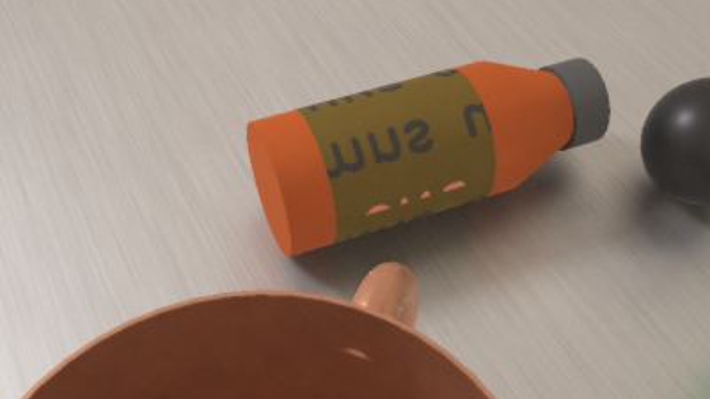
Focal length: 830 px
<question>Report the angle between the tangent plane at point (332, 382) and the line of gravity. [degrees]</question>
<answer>1°.</answer>
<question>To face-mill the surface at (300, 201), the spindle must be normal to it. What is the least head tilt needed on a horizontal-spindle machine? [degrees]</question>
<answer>33°.</answer>
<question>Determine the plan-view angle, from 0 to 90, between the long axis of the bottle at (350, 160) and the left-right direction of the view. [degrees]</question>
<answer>22°.</answer>
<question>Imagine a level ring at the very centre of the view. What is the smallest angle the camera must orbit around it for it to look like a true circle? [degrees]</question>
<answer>42°.</answer>
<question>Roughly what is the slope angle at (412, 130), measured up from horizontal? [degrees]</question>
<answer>27°.</answer>
